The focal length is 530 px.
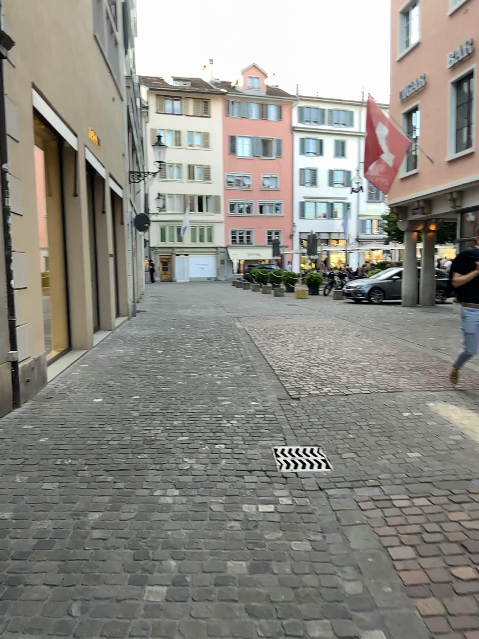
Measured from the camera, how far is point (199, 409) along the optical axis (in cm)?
496

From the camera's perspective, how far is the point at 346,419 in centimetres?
467

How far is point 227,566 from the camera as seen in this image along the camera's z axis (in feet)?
7.84

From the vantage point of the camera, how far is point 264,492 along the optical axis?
10.6ft

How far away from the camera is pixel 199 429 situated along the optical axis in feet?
14.4

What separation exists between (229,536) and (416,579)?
89 cm

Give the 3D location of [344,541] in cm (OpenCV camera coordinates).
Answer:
(53, 114, 264)

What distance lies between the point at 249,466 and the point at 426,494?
3.75 feet

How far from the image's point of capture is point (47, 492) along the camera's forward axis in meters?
3.14

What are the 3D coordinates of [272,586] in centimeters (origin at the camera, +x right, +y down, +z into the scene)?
(14, 116, 226)

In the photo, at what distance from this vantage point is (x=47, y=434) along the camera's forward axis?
4211mm

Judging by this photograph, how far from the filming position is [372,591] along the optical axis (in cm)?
223

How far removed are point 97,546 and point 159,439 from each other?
1.59m

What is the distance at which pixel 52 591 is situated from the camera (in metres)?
2.19

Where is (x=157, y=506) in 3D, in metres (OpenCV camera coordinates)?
(-0.45, 1.08, 2.97)
